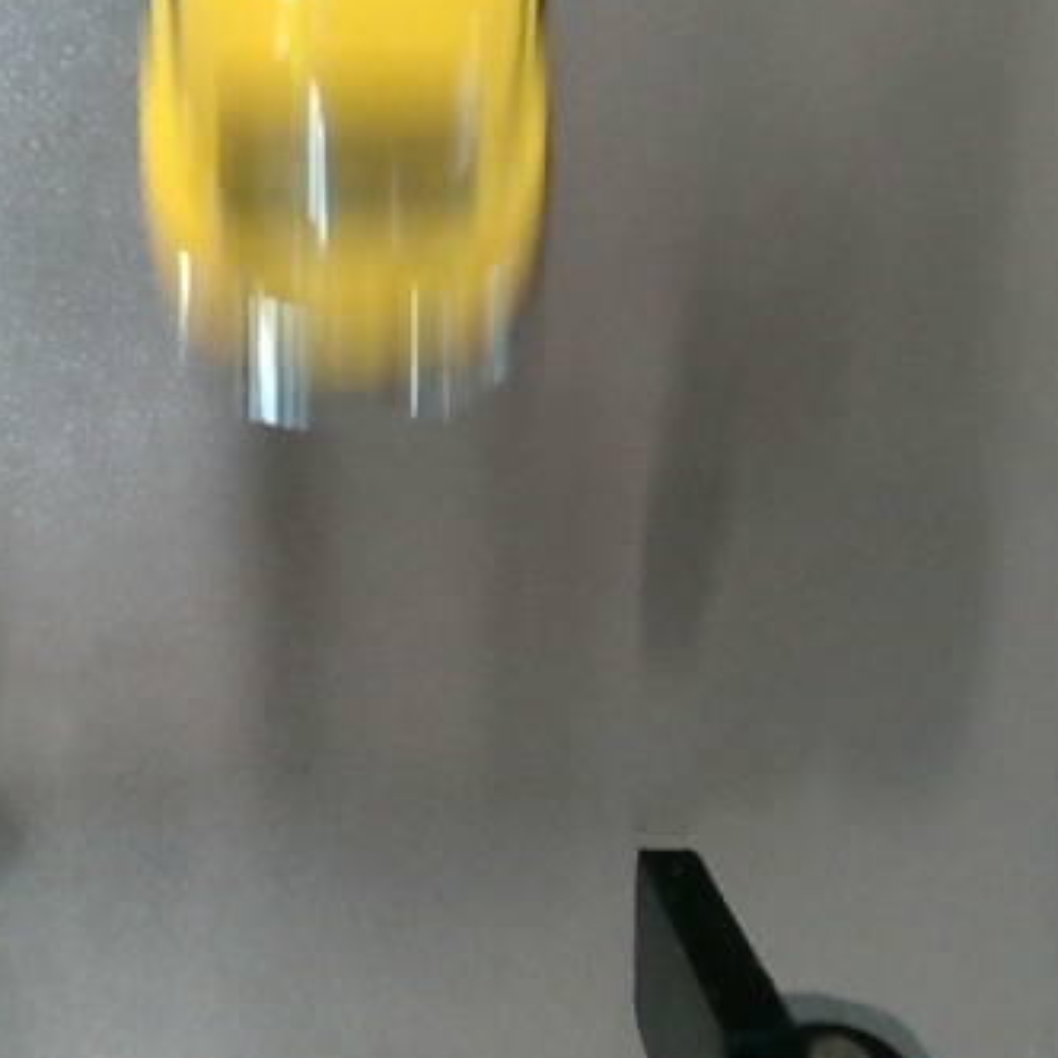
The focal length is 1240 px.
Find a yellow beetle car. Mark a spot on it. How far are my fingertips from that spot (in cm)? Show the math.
Where the fingertips would meet: pixel (273, 872), depth ≈ 16.4 cm
Yellow beetle car: pixel (345, 49), depth ≈ 12.5 cm
Ahead = object depth − fingertip depth = 12.5 − 16.4 = -3.9 cm
Right of the fingertips ≈ 1.0 cm
Down from the fingertips ≈ -9.8 cm
Total distance = √(ahead² + right² + down²) = √((-3.9)² + 1.0² + (-9.8)²) = 10.6 cm
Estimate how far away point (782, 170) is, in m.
0.16
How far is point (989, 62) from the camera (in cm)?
15.6
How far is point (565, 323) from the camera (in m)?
0.16
